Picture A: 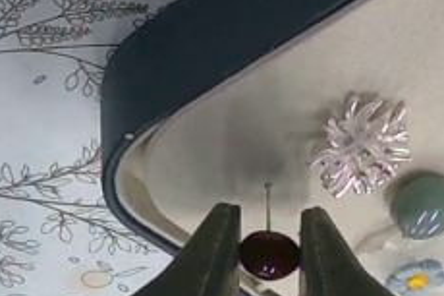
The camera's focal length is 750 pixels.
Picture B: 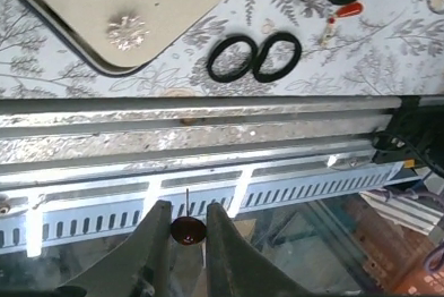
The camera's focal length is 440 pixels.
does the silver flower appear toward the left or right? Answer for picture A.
Right.

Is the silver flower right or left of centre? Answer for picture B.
Left.

